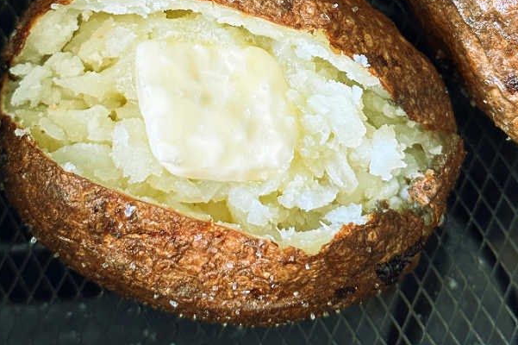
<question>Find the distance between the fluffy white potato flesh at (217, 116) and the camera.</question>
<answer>roughly 0.309m</answer>
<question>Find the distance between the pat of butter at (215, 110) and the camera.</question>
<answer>roughly 0.309m</answer>
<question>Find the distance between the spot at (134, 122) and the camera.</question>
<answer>roughly 0.314m</answer>
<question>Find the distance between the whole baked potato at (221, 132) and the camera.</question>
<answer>roughly 0.307m</answer>
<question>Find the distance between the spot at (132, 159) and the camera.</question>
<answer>roughly 0.310m</answer>
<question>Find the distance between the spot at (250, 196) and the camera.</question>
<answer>roughly 0.312m</answer>
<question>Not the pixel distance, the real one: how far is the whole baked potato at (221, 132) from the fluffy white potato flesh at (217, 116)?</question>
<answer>roughly 0.004m</answer>
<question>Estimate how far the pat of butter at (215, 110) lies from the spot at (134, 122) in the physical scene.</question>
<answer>roughly 0.021m</answer>
